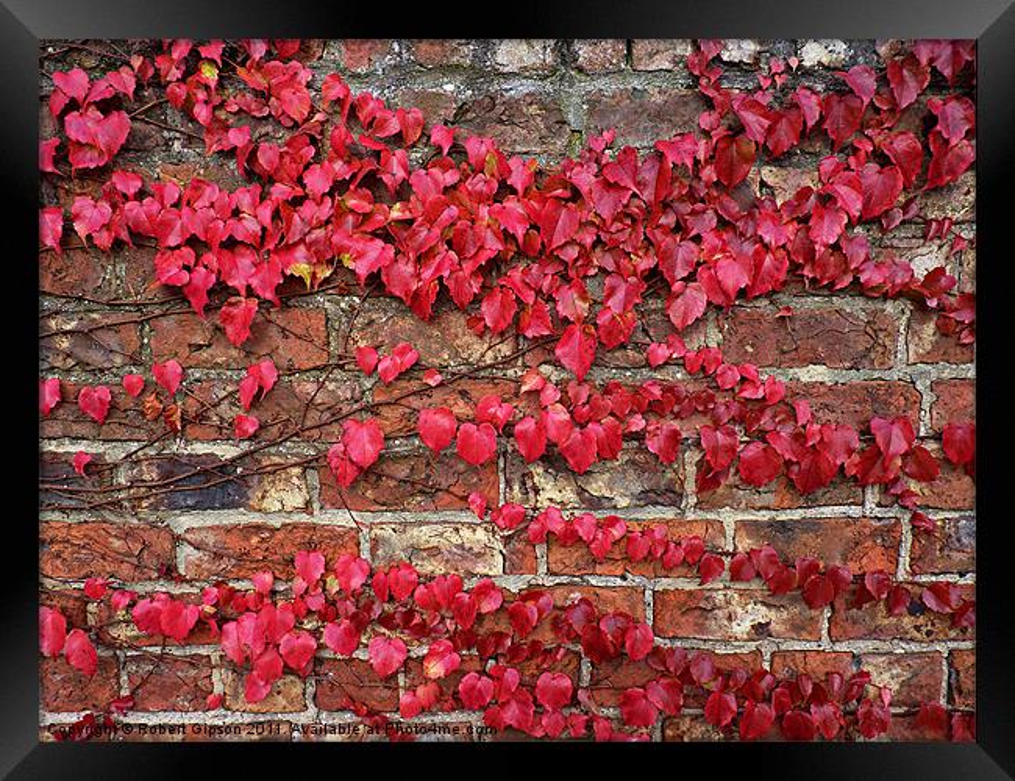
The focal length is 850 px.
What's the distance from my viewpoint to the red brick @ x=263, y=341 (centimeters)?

109.1

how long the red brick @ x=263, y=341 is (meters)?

0.225

